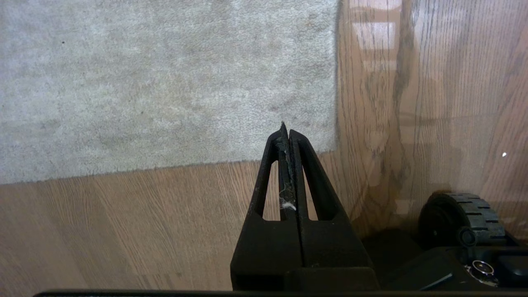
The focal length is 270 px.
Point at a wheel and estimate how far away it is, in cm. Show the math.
Position in the image: (453, 210)
Opposite edges: (419, 220), (498, 217)
Apparent size = sqrt((498 - 419)^2 + (220 - 217)^2) = 79 px
Real size ≈ 14.2 cm
Distance from the camera = focal length * real size / apparent size = 270 * 14.2 / 79 = 48.5 cm
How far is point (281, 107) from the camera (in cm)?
44.6
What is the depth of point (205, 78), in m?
0.441
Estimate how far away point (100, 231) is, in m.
0.598
